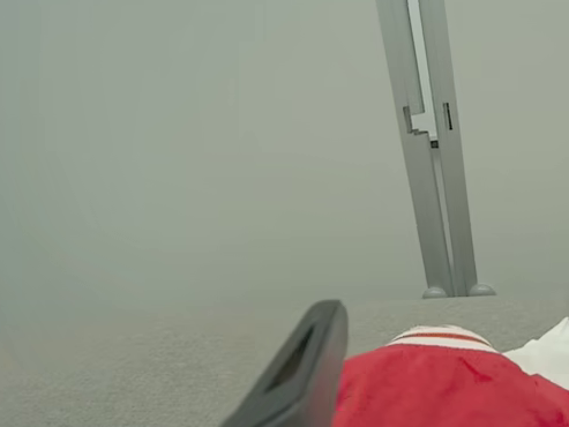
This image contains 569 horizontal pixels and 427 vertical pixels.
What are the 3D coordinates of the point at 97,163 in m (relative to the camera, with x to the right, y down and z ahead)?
(-0.277, -0.073, 0.992)

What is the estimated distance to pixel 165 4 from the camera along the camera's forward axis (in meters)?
0.854

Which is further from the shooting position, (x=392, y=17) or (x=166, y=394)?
(x=392, y=17)

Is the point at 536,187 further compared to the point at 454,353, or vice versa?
the point at 536,187

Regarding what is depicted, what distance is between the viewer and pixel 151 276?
3.369ft

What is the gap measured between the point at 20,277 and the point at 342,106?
0.691 m

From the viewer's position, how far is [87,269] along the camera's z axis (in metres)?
1.078

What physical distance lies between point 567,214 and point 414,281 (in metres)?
0.244

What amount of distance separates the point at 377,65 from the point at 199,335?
1.368ft

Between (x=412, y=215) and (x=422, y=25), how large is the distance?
25.0 centimetres

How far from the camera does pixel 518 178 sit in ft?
2.349

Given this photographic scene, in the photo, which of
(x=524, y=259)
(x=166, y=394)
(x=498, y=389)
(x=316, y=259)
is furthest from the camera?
(x=316, y=259)

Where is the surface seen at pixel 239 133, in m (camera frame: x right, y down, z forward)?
(-0.058, -0.112, 0.871)

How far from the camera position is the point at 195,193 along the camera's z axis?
0.934 m

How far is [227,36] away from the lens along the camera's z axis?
0.830 meters

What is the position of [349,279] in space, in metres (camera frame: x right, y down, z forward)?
(0.098, 0.101, 0.874)

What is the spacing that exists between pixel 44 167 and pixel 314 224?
45.4 cm

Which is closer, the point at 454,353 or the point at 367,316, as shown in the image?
the point at 454,353

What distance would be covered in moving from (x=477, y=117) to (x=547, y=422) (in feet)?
1.790

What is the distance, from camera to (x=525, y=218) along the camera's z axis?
728 mm

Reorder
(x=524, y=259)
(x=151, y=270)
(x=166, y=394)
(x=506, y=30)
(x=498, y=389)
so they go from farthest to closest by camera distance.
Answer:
(x=151, y=270) > (x=524, y=259) > (x=506, y=30) > (x=166, y=394) > (x=498, y=389)

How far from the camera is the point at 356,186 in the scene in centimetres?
82.1

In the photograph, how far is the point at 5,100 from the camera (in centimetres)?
102.3
